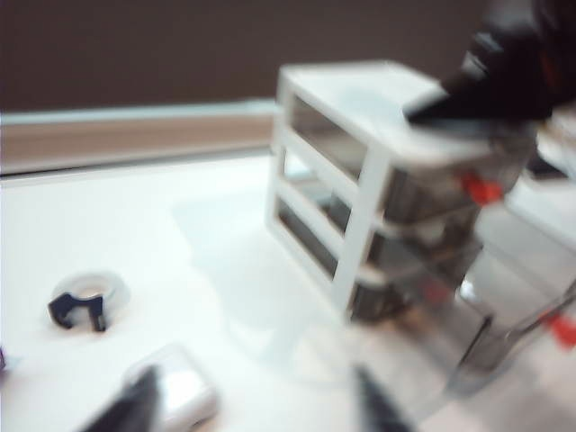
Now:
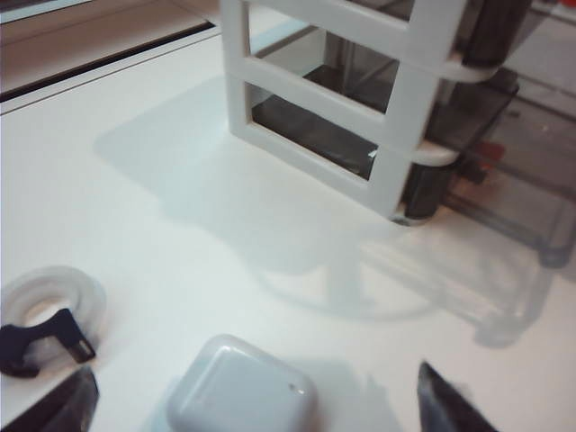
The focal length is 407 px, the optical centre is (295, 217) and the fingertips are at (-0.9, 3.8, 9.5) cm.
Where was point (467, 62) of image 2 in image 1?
[386, 217]
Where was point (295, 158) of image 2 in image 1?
[295, 254]
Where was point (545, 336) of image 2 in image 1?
out of view
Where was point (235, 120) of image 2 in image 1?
[266, 217]
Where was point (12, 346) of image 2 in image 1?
[63, 305]
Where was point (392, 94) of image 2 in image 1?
[348, 227]
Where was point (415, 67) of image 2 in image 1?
[359, 213]
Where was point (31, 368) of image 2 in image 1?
[68, 322]
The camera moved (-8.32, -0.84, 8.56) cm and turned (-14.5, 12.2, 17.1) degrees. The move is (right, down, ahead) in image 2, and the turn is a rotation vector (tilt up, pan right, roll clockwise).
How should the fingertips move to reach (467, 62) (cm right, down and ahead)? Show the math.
Same point in image 1: (386, 217)
Lens distortion: small
Without the rotation = (386, 217) rotated by (14.5, -12.2, -17.1) degrees = (281, 100)
Shift in x = 281 - 467 = -186 px
Pixels from centre = 281 - 295 = -14 px
Depth = (focal length * move right - pixels from centre * move ahead) / shift = (407 * (-8.32) - (-14) * 8.56) / (-186) = (-3386.24 - (-119.84)) / (-186) = -3266.4 / (-186) = 17.6 cm
Right of the camera = (x - centre x) * depth / focal length = (467 - 295) * 17.6 / 407 = 7.4 cm
Down from the camera = (y - centre y) * depth / focal length = (62 - 217) * 17.6 / 407 = -6.7 cm
From the fingertips = (right, down, depth) - fingertips = (7.4, -6.7, 17.6) - (-0.9, 3.8, 9.5) = (8.3, -10.5, 8.1) cm
Between the fingers? no
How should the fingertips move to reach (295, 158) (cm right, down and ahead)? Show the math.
Same point in image 1: (295, 254)
Lens distortion: small
Without the rotation = (295, 254) rotated by (14.5, -12.2, -17.1) degrees = (203, 163)
Shift in x = 203 - 295 = -92 px
Pixels from centre = 203 - 295 = -92 px
Depth = (focal length * move right - pixels from centre * move ahead) / shift = (407 * (-8.32) - (-92) * 8.56) / (-92) = (-3386.24 - (-787.52)) / (-92) = -2598.72 / (-92) = 28.2 cm
Right of the camera = (x - centre x) * depth / focal length = (295 - 295) * 28.2 / 407 = 0.0 cm
Down from the camera = (y - centre y) * depth / focal length = (158 - 217) * 28.2 / 407 = -4.1 cm
From the fingertips = (right, down, depth) - fingertips = (0.0, -4.1, 28.2) - (-0.9, 3.8, 9.5) = (0.9, -7.9, 18.7) cm
Between the fingers? no
